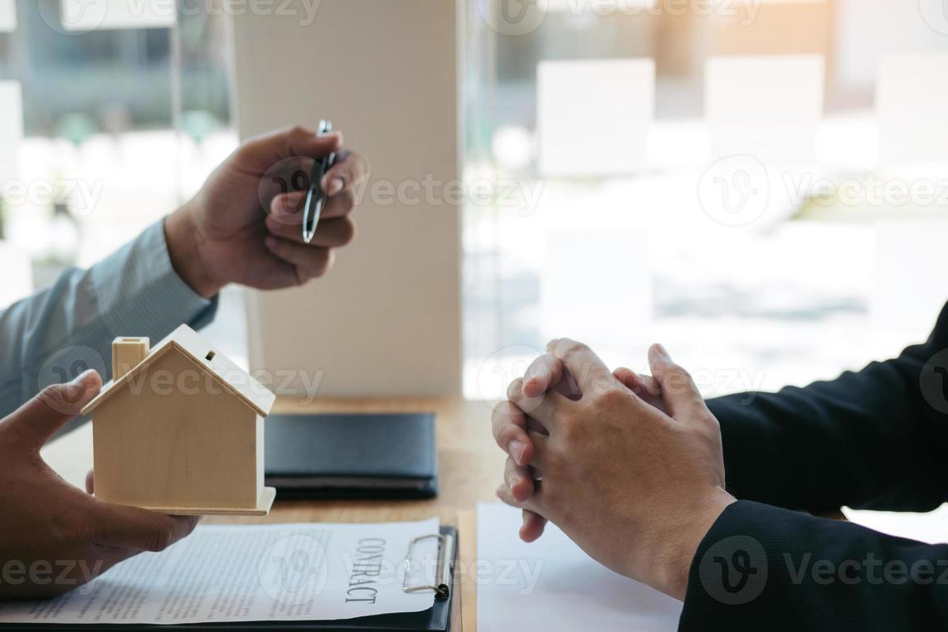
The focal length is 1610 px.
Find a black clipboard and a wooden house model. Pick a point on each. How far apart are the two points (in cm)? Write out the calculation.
Black clipboard: pixel (233, 629), depth ≈ 79.9 cm
Wooden house model: pixel (181, 430), depth ≈ 82.1 cm
Difference in the image plane ≈ 10.2 cm
Depth difference = 82.1 − 79.9 = 2.2 cm
Total distance = √(difference in the image plane² + depth difference²) = √(10.2² + 2.2²) = 10.4 cm
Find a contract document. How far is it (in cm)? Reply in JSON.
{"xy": [235, 581], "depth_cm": 85.9}
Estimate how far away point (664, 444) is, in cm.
82.4
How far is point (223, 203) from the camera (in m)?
1.073
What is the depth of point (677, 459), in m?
0.815
